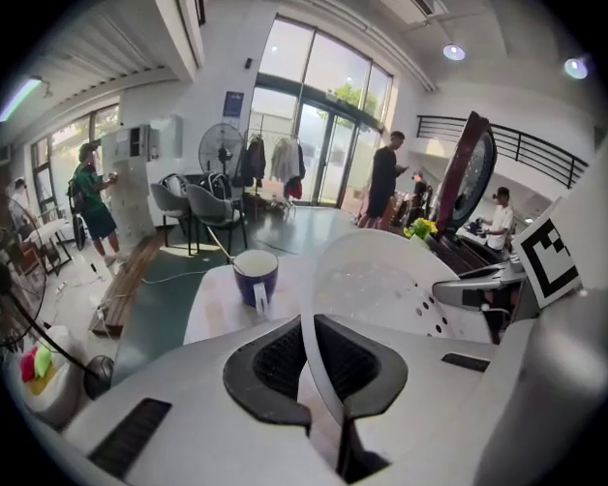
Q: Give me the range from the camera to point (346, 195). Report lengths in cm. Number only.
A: 374.9
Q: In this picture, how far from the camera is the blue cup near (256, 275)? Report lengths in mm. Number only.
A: 210
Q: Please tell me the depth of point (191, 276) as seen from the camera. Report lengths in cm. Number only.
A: 109.3
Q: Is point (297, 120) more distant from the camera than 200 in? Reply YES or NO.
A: NO
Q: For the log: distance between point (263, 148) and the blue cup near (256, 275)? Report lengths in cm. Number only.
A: 253.1
